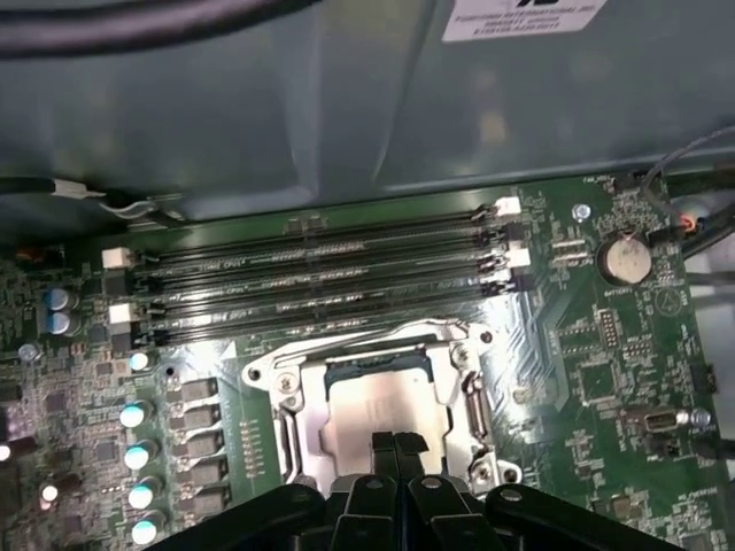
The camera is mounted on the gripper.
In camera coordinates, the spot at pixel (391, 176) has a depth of 16.9 centimeters.
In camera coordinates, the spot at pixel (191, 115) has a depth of 10.8 centimeters.
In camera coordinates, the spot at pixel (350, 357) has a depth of 17.6 centimeters.
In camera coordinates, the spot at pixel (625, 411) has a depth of 19.0 centimeters.
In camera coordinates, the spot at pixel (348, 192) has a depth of 17.8 centimeters.
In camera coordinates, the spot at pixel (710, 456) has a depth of 19.0 centimeters.
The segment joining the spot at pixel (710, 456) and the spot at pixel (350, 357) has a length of 15.8 centimeters.
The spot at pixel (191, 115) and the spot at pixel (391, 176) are 7.9 centimeters apart.
